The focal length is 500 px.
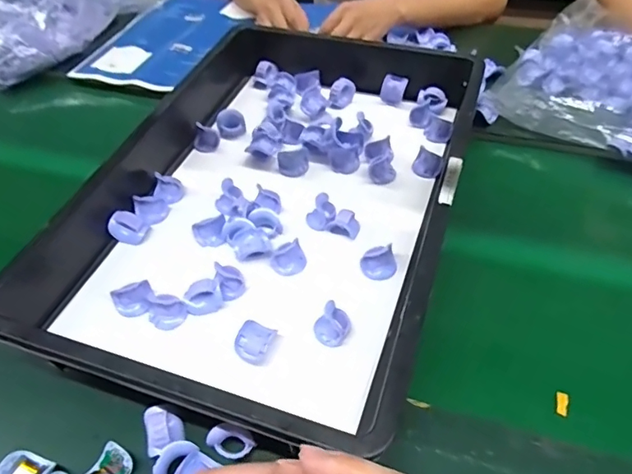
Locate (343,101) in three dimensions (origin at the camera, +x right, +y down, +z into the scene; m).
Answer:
(0.040, -0.195, 0.727)

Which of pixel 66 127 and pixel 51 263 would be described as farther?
pixel 66 127

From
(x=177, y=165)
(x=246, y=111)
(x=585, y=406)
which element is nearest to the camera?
(x=177, y=165)

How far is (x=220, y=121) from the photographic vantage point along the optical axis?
2.215 feet

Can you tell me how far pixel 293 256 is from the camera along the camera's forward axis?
0.521 m

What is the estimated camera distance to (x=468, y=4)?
887 mm

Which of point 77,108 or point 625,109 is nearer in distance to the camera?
point 625,109

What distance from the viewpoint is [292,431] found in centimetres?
34.6

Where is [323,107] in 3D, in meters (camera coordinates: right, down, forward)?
(0.010, -0.178, 0.695)

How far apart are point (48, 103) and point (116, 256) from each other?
461 millimetres

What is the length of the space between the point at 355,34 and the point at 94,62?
43.3 cm

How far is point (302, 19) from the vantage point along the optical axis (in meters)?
0.799

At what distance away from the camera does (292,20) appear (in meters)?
0.788

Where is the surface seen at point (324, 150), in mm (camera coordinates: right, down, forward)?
(10, -109, 641)

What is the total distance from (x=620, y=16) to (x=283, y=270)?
743 mm

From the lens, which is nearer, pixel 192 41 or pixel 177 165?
pixel 177 165

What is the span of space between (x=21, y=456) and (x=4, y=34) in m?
0.734

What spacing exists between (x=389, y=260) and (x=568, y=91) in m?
0.426

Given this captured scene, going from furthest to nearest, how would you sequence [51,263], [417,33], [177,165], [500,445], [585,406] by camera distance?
[585,406]
[417,33]
[177,165]
[51,263]
[500,445]

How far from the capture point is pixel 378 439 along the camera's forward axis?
1.094 feet

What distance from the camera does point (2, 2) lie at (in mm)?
850

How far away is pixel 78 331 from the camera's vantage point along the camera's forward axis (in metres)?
0.510

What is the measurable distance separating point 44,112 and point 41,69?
0.268ft
